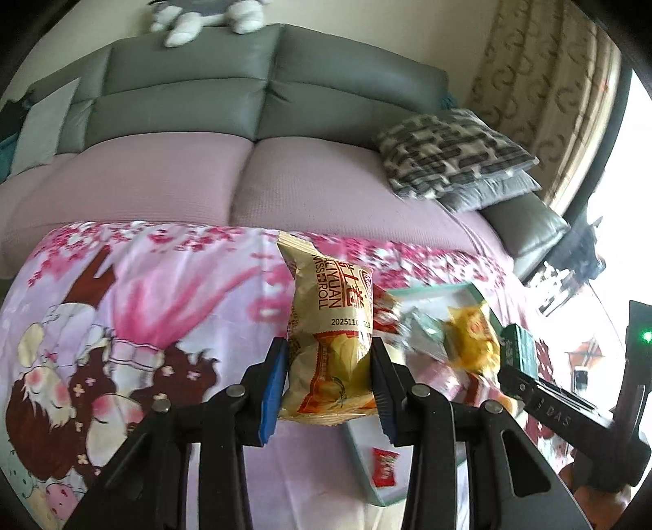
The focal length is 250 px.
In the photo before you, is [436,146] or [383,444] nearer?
[383,444]

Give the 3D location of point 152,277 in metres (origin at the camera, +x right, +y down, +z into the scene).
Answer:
(-0.217, -0.004, 0.262)

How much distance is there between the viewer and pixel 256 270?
319 mm

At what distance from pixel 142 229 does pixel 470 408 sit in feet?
1.440

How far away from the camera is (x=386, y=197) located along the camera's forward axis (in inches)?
21.07

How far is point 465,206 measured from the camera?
23.08 inches

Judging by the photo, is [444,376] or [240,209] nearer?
[444,376]

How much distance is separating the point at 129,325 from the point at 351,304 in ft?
0.834

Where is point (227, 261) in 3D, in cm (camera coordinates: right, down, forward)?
(-12.9, -2.5, 31.5)

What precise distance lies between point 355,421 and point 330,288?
170mm

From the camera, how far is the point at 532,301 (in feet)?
1.461

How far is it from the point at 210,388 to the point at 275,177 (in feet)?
1.481

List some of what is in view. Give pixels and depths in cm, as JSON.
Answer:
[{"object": "printed cloth", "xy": [163, 294], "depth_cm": 25.5}, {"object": "tray", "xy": [412, 290], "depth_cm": 33.2}]

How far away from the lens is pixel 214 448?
52mm

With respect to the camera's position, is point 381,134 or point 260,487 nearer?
point 260,487

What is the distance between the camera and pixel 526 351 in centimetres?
17.2

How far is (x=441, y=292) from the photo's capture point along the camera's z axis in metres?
0.359

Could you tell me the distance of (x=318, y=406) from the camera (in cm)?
10.2
